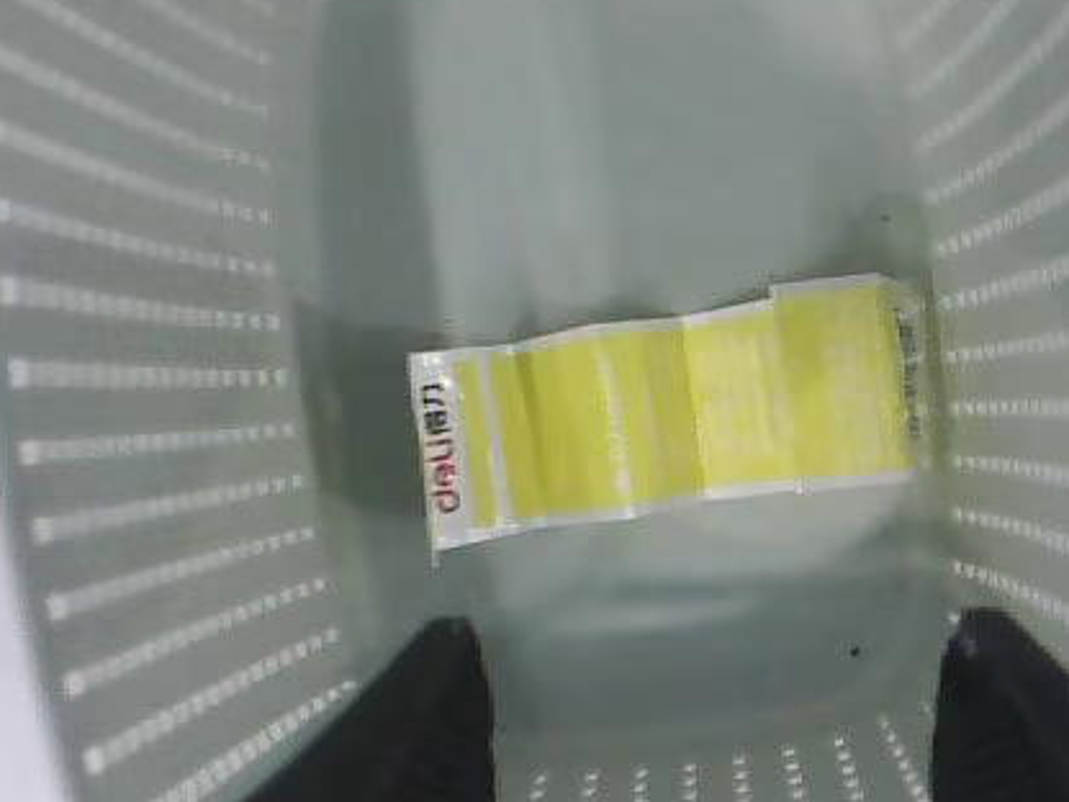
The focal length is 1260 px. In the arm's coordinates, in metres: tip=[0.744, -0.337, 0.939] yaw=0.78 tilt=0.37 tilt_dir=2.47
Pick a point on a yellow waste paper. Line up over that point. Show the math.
Yellow waste paper: pixel (674, 425)
Where the gripper would land: (721, 473)
Error right in the picture ≈ -0.010 m
Error up in the picture ≈ 0.010 m
Picture right, in the arm's axes = (cos(yaw), sin(yaw)) = (cos(0.78), sin(0.78)) = (0.711, 0.703)
Picture up, in the arm's axes = (-sin(yaw), cos(yaw)) = (-0.703, 0.711)
Move = error right * picture right + error up * picture up = -0.010 * (0.711, 0.703) + 0.010 * (-0.703, 0.711) = (-0.014, 0.000) m
Goal = tip + move = (0.744, -0.337) + (-0.014, 0.000) = (0.730, -0.337) m
Length of the move = sqrt((-0.014)^2 + 0.000^2) = 0.014 m
Already lined up (within 0.02 m)? 0.014 < 0.02, so yes
